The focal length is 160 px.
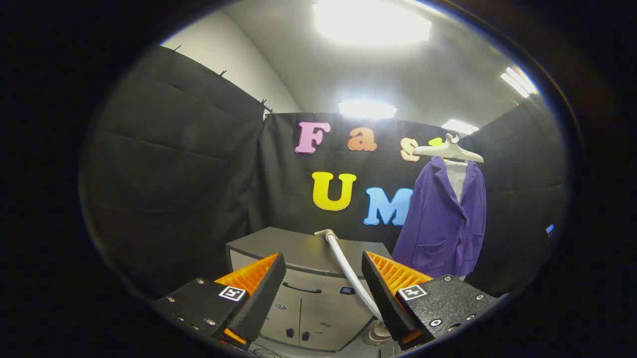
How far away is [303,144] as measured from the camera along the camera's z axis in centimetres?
121.6

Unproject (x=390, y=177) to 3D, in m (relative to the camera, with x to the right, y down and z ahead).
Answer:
(0.501, -0.065, 1.126)

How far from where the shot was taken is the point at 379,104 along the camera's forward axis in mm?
2512

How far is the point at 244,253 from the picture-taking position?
42.6 cm

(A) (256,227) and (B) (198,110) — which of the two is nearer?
(B) (198,110)

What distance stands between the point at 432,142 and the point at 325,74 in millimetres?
1795

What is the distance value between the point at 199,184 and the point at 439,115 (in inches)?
150.03

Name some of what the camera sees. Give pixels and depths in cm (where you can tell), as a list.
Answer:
- purple cloth jacket (443, 223): 47.9 cm
- smooth pale plastic hanger (447, 148)
- grey cabinet (298, 278): 40.0 cm

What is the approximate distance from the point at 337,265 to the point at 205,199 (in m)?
0.79

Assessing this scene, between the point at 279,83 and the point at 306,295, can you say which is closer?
the point at 306,295

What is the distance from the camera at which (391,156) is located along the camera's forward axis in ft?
3.79

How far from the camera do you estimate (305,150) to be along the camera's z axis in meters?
1.21

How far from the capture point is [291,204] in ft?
3.71

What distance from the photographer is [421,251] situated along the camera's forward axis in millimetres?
479

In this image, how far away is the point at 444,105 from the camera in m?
1.98

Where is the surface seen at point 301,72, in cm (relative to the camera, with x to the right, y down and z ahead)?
(-29.6, -183.3, 176.6)

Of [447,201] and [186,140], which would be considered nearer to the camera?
[447,201]

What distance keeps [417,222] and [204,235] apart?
1.06 metres
